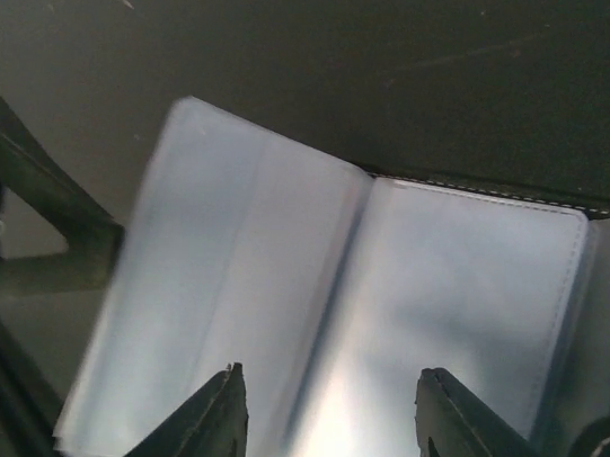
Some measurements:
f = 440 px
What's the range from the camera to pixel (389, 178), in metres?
about 0.131 metres
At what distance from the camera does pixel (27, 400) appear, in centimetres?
about 24.0 centimetres
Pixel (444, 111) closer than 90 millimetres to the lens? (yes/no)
no
